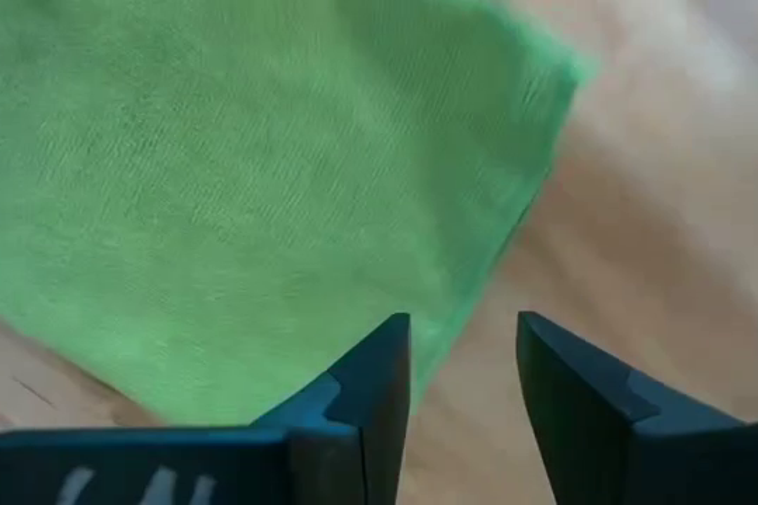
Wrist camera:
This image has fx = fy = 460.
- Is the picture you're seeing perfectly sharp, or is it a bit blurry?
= It's a bit blurry, especially towards the upper right.
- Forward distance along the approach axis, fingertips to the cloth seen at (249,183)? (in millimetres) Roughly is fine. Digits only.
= 85
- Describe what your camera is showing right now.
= A green cloth lies on a light brown, wood-like surface, with the two dark jaws of a gripper open at the bottom of the view.
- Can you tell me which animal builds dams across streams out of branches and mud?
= Beavers build dams from branches and mud.
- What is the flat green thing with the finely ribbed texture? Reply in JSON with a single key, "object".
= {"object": "cloth"}
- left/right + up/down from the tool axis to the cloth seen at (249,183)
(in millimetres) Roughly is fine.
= 81 left, then 18 up
